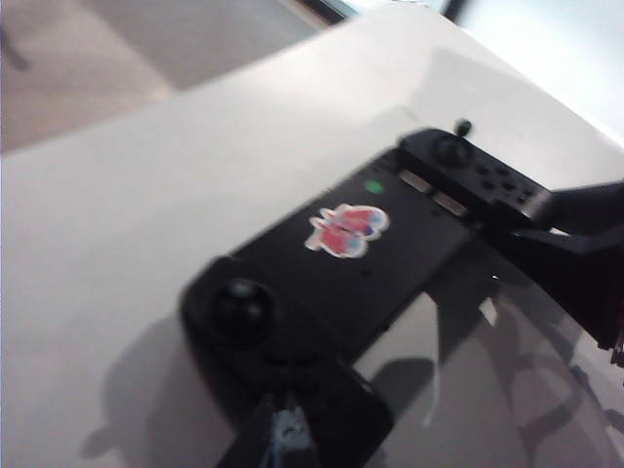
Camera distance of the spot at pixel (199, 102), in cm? Maybe 30.6 cm.
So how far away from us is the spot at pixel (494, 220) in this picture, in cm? It's about 26.0 cm away.
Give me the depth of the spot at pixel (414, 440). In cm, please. Its depth is about 21.3 cm.
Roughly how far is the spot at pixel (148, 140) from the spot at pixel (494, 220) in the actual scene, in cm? My estimate is 21.6 cm.
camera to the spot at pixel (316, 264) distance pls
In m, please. Around 0.220 m.
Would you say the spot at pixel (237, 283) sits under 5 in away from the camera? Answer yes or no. no
